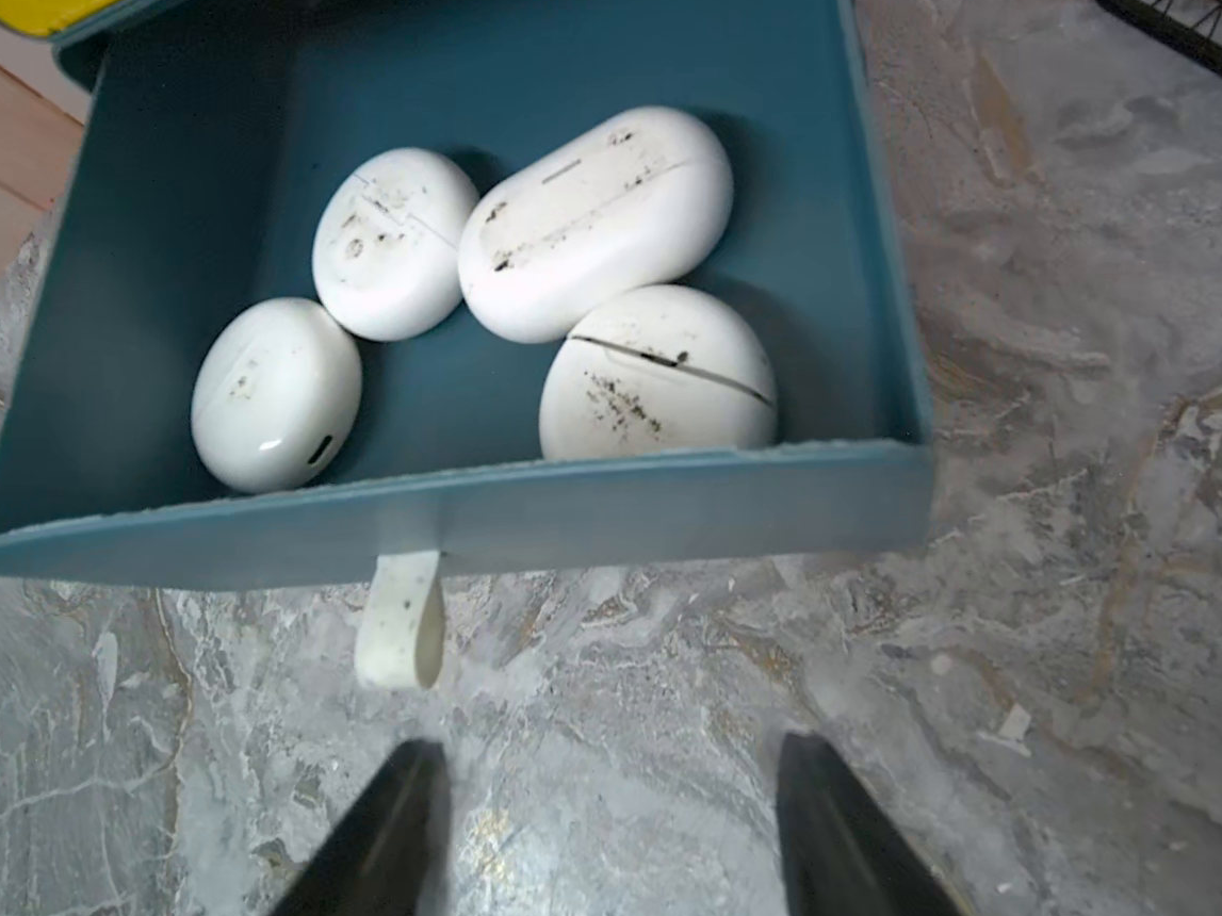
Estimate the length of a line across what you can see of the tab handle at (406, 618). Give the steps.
Actual size ≈ 1.5 cm
Opposite edges: (362, 615), (444, 622)
Size in pixels = √((444 − 362)² + (622 − 615)²) = 82 px
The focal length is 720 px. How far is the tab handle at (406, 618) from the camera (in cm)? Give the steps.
Depth = focal length × actual size ÷ size in pixels = 720 × 1.5 ÷ 82 = 13.2 cm
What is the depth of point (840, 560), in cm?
20.8
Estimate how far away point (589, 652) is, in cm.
22.7
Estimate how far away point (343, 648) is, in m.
0.263
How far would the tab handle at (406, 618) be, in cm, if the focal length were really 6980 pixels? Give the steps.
Depth = focal length × actual size ÷ size in pixels = 6980 × 1.5 ÷ 82 = 127.7 cm
